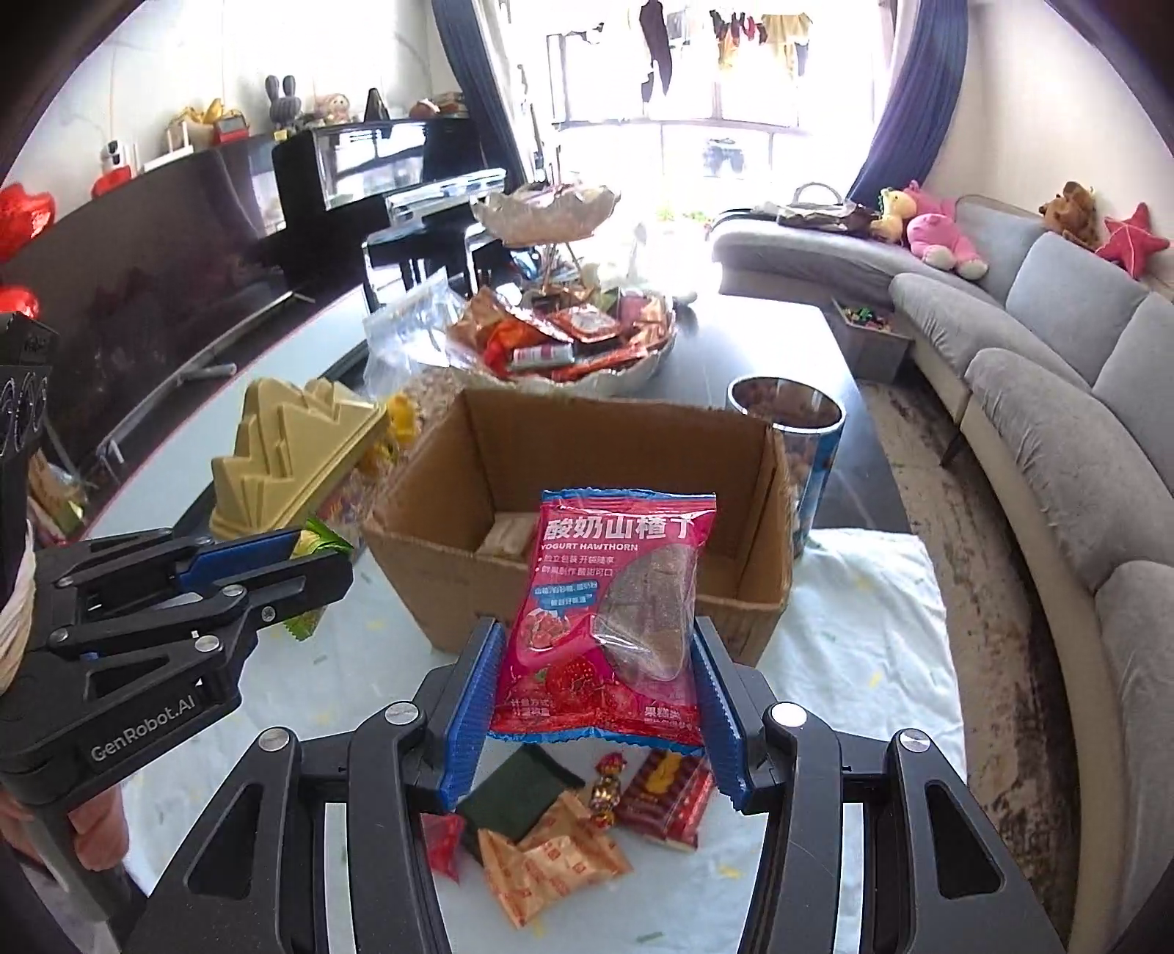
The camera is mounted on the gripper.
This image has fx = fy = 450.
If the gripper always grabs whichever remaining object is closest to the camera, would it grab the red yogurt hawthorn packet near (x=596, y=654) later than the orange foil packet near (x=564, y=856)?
no

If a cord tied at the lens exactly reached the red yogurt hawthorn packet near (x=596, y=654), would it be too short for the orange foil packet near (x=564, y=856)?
yes

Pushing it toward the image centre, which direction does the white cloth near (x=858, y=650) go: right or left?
left

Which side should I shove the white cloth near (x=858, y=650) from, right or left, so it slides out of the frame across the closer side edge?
left

